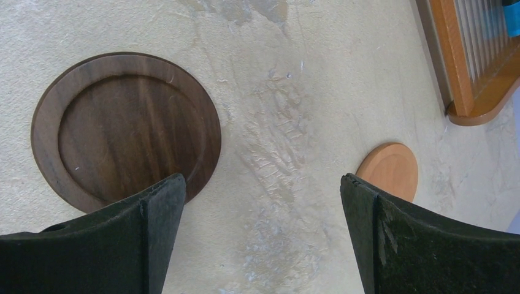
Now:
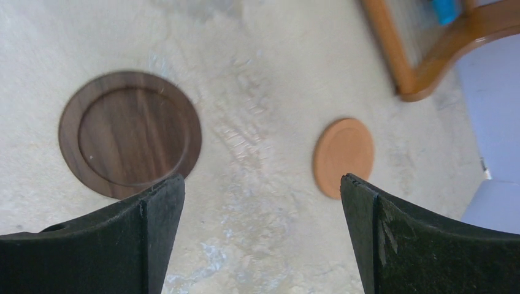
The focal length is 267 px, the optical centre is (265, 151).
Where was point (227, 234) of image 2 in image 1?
[249, 278]
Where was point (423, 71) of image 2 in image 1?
[482, 90]
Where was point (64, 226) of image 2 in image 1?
on the gripper
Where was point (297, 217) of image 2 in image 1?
[327, 255]
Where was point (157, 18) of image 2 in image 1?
[182, 18]
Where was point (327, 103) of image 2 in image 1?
[372, 125]
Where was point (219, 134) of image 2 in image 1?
[248, 163]
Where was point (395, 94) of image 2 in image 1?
[445, 113]
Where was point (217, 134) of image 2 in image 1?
[246, 163]
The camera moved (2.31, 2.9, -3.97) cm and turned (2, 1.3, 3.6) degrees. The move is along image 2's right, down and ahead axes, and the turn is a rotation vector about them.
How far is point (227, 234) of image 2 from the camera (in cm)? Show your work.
In image 1: (249, 278)
Lens distortion: small
Corrected for the turn = (249, 278) rotated by (-2, -1.3, -3.6) degrees = (251, 291)
Shift in y = 291 - 234 = 57 px
Pixels from centre = 291 - 151 = 140 px
Depth = (focal length · move down - pixels from centre · move ahead) / shift = (267 · 2.9 - 140 · (-3.97)) / 57 = (774.3 - (-555.8)) / 57 = 1330.1 / 57 = 23.3 cm
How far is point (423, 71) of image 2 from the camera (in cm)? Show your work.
In image 1: (482, 90)
Lens distortion: small
Corrected for the turn = (482, 90) rotated by (-2, -1.3, -3.6) degrees = (467, 88)
Shift in x = 467 - 423 = 44 px
Pixels from centre = 467 - 265 = 202 px
Depth = (focal length · move right - pixels from centre · move ahead) / shift = (267 · 2.31 - 202 · (-3.97)) / 44 = (616.77 - (-801.94)) / 44 = 1418.71 / 44 = 32.2 cm
